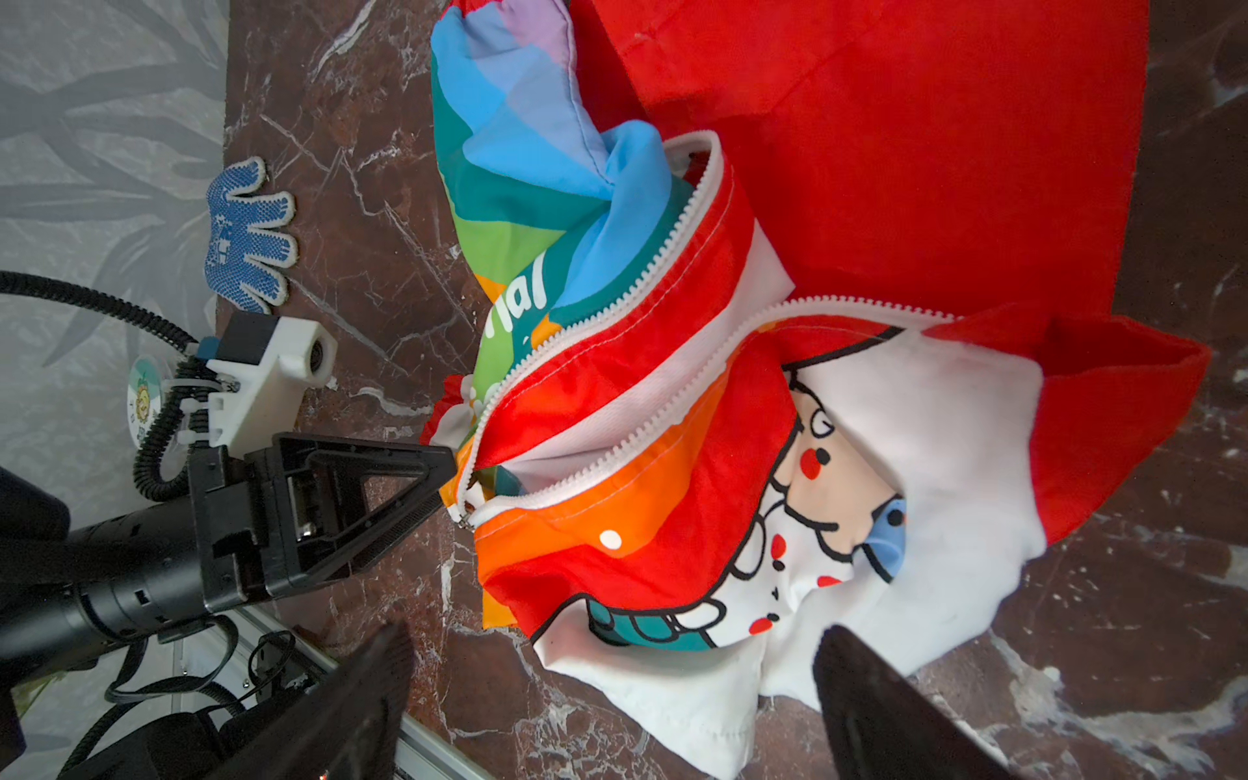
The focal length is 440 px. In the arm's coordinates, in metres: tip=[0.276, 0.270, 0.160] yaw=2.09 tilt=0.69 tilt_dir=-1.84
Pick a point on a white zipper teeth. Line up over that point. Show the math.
White zipper teeth: pixel (643, 437)
Going straight down, the gripper lands at: (713, 534)
Gap right in the picture ≈ -0.020 m
Gap up in the picture ≈ 0.036 m
Picture right, in the arm's axes = (cos(yaw), sin(yaw)) = (cos(2.09), sin(2.09)) = (-0.496, 0.868)
Picture up, in the arm's axes = (-sin(yaw), cos(yaw)) = (-0.868, -0.496)
Move = gap right × picture right + gap up × picture up = -0.020 × (-0.496, 0.868) + 0.036 × (-0.868, -0.496) = (-0.021, -0.035) m
New position = tip + move = (0.276, 0.270) + (-0.021, -0.035) = (0.255, 0.235) m
Length of the move = √((-0.021)² + (-0.035)²) = 0.041 m
Lined up already (within 0.02 m)? 0.041 ≥ 0.02, so no
